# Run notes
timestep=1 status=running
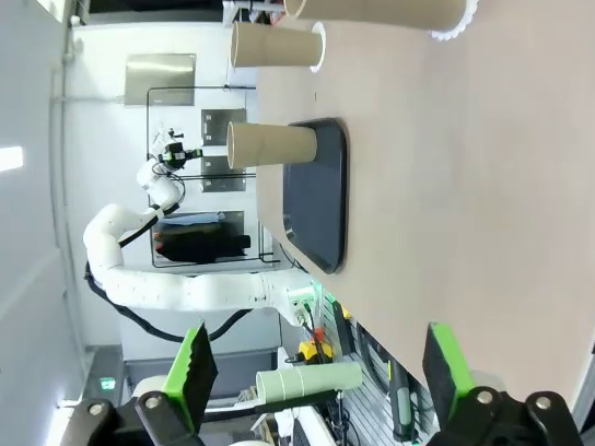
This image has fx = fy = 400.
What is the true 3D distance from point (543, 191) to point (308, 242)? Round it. 57 centimetres.
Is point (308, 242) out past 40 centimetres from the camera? Yep.
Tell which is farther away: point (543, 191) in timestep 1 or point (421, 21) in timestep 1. Point (421, 21) in timestep 1.
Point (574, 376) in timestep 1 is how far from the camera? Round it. 23 centimetres.
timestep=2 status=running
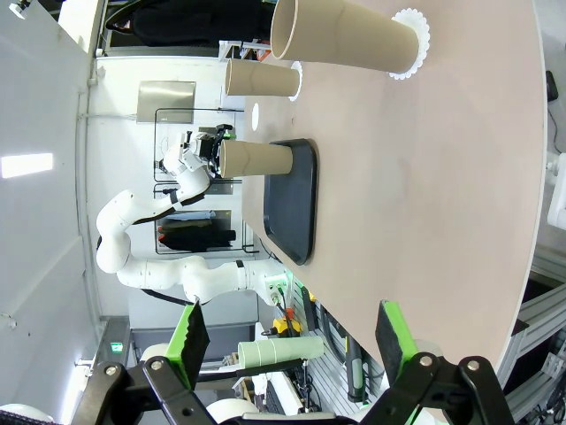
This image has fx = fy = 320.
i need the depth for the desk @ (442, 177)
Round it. 31 centimetres.
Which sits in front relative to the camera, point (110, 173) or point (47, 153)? Point (47, 153).
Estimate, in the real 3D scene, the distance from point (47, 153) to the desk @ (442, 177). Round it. 346 centimetres.
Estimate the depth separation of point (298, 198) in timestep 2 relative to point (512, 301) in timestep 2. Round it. 48 centimetres.
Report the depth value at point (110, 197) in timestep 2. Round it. 402 centimetres.
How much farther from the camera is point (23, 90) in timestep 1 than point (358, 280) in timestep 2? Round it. 222 centimetres.
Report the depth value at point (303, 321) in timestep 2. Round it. 107 centimetres.
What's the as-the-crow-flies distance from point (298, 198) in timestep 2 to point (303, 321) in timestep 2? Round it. 55 centimetres.
